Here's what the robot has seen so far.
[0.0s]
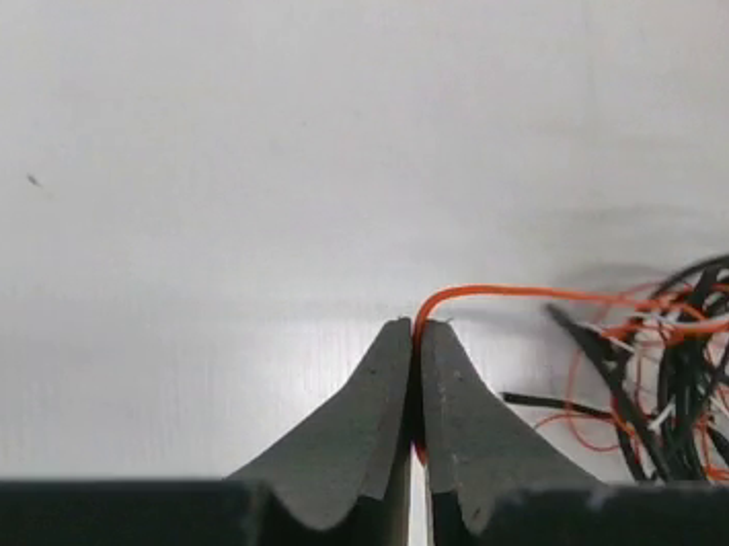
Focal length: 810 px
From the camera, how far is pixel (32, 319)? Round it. About 39 cm.
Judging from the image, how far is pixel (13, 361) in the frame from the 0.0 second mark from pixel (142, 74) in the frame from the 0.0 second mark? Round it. About 15 cm.
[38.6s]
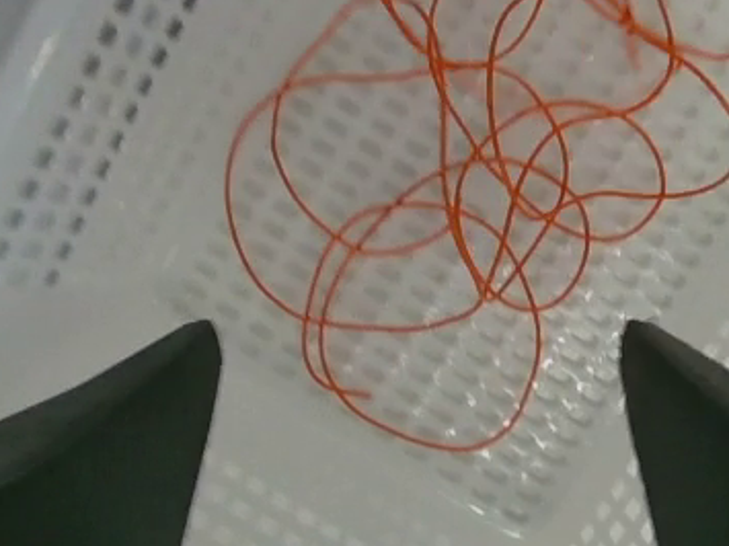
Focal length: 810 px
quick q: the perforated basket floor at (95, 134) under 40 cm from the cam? Yes.
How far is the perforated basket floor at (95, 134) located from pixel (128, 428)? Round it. About 19 cm.
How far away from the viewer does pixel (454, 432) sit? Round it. About 33 cm.
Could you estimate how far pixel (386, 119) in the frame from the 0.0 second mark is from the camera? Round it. About 44 cm.
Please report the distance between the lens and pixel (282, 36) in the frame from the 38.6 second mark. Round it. About 32 cm.
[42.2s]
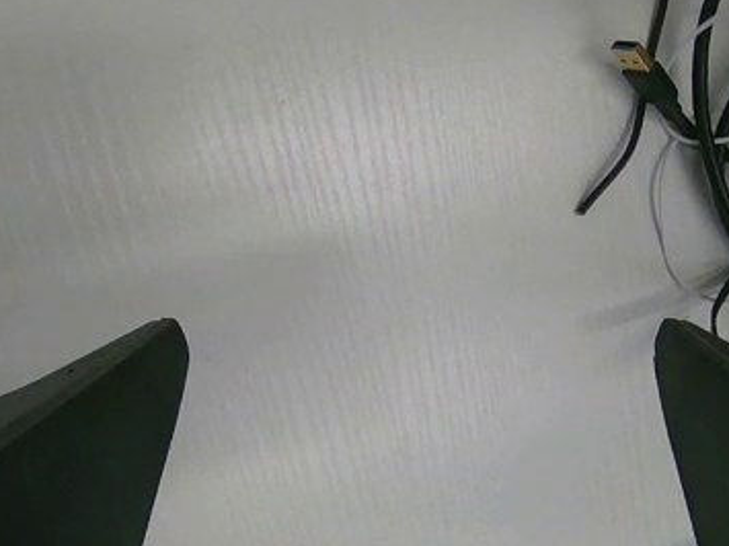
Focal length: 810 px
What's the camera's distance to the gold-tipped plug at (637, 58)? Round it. About 28 cm.
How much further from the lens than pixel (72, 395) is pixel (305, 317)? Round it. About 17 cm.
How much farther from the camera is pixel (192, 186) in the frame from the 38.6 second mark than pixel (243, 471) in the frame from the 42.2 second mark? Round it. 5 cm.
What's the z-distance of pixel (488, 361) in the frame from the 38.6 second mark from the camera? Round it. About 32 cm.
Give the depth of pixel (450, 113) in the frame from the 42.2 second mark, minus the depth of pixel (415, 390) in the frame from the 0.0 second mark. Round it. 17 cm.
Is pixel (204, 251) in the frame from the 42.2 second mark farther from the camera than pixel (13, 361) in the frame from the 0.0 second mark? No.
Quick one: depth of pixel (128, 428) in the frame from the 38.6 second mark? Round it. About 11 cm.
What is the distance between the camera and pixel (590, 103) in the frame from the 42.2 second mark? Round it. About 30 cm.
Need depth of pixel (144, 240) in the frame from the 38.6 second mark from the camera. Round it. About 33 cm.
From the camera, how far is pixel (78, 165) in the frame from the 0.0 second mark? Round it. About 40 cm.
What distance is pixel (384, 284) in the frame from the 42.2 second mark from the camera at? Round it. About 29 cm.
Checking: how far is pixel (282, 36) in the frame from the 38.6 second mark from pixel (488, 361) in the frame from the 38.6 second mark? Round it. About 15 cm.
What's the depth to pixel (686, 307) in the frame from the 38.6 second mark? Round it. About 31 cm.
